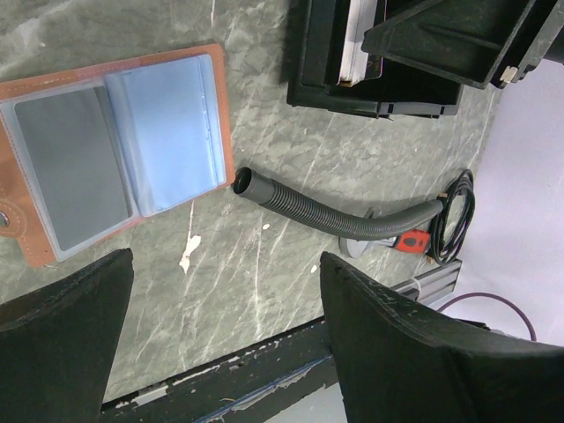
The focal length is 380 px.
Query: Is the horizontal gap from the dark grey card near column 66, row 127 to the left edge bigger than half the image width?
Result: no
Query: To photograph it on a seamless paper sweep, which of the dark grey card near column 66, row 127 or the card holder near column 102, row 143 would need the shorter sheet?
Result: the dark grey card
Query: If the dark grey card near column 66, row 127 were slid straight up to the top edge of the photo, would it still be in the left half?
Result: yes
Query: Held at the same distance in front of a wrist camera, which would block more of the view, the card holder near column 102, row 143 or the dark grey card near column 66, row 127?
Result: the card holder
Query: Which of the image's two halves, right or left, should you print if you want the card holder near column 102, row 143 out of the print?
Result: right
